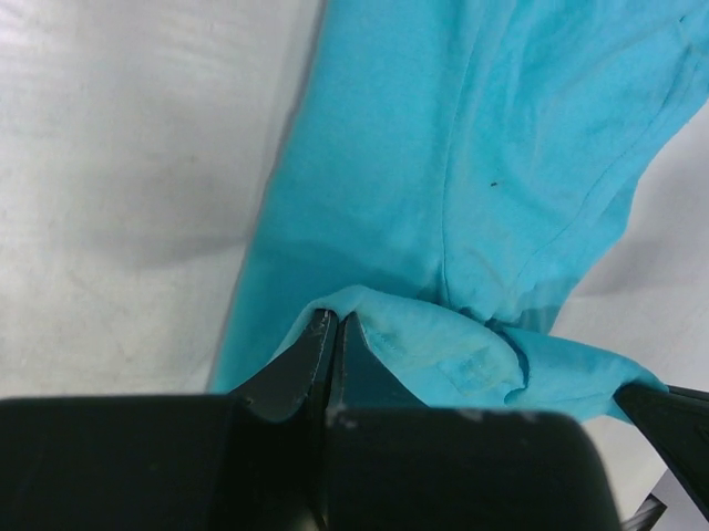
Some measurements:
- How far from the camera would you say point (275, 134) is? Tell me briefly.
- About 15.8 centimeters.
- distance from point (328, 195) to point (425, 216)? Tell me briefly.
- 4.8 centimeters
- Compare the depth of point (632, 373) and point (357, 231); which is closer to the camera? Tell me briefly.
- Closer: point (357, 231)
- whats closer to the camera point (425, 216) or point (247, 91)
Tell me briefly.
- Looks like point (247, 91).
- Please report the distance between the lens and point (427, 153). Tell me briefly.
- The depth is 18.4 centimeters.
- What's the distance from my viewpoint to point (328, 195)? Tell me briefly.
- About 17.4 centimeters from the camera.
